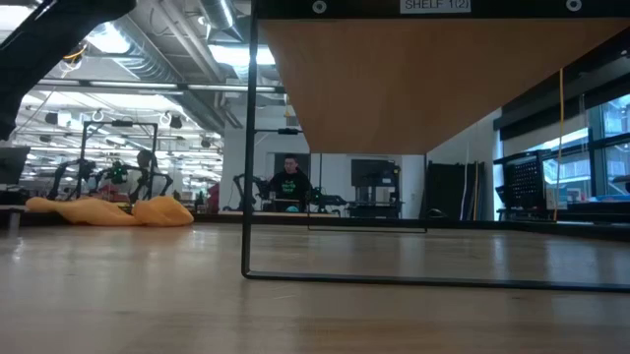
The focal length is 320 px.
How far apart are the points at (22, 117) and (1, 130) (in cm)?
2.7
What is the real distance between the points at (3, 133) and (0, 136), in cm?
0.6
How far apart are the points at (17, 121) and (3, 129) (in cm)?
1.8
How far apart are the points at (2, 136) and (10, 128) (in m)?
0.014
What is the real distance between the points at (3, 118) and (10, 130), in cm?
3.7
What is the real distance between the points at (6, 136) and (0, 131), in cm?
1.9
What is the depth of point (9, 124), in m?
0.411
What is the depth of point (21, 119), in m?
0.422
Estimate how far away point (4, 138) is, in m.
0.417
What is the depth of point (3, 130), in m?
0.409
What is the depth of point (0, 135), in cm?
40.7
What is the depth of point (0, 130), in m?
0.403
